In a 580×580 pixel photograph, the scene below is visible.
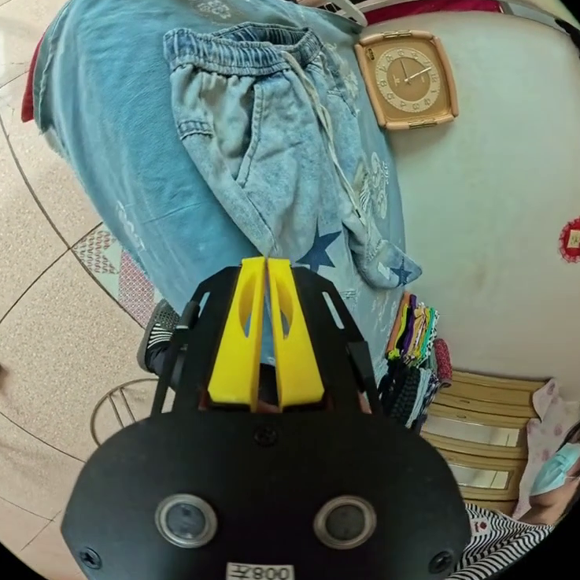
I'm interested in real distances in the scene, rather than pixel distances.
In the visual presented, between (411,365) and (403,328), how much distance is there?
238 mm

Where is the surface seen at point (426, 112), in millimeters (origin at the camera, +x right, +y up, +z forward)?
(624, 738, 654)

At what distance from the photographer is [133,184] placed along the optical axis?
18.5 cm

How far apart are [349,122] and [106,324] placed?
1027 mm

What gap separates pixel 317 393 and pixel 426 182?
4.355ft

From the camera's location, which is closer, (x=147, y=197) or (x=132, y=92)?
(x=132, y=92)

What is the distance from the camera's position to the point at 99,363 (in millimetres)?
631

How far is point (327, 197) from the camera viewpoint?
1.230 feet

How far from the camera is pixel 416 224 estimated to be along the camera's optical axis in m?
1.186

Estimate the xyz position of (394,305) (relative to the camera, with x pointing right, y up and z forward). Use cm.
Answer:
(62.5, -10.1, 124.8)

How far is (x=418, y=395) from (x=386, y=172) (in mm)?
1114

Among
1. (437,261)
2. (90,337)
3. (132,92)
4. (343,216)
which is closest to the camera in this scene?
(132,92)

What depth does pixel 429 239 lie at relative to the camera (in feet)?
3.975

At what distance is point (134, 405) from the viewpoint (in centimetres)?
76.6

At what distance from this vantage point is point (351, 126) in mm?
457

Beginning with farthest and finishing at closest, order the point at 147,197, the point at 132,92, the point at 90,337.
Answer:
the point at 90,337, the point at 147,197, the point at 132,92

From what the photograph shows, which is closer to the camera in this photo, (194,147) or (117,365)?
(194,147)

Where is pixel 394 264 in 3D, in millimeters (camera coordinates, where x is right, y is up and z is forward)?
(414, 95, 817)

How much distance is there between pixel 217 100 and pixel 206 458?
291 mm

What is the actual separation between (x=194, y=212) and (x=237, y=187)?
68mm

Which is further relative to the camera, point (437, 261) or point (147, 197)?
point (437, 261)

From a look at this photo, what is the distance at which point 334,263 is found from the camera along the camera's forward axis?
0.457m

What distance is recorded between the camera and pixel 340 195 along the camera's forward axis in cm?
40.9
